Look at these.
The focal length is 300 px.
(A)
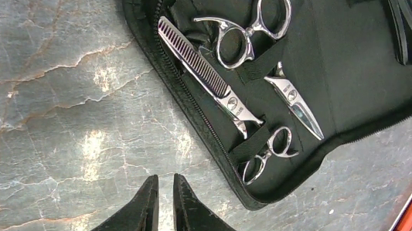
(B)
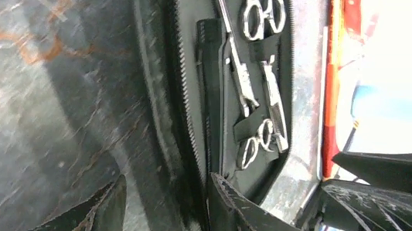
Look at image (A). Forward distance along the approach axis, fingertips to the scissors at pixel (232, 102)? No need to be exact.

0.06 meters or so.

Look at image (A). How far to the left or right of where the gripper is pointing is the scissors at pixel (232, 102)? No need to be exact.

It's 0.04 meters to the right.

